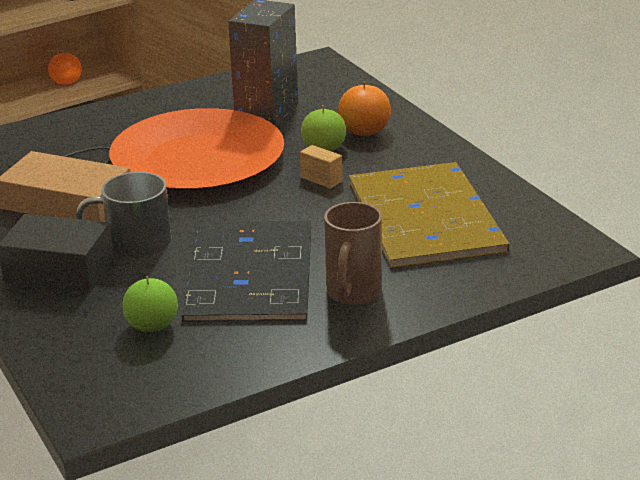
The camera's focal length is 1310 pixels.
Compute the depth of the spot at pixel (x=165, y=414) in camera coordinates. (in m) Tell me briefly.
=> Estimated at 1.43m.
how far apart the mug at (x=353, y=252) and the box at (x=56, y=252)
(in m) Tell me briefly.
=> 0.37m or so.
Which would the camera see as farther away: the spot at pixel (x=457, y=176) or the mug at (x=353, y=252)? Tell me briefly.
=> The more distant is the spot at pixel (x=457, y=176).
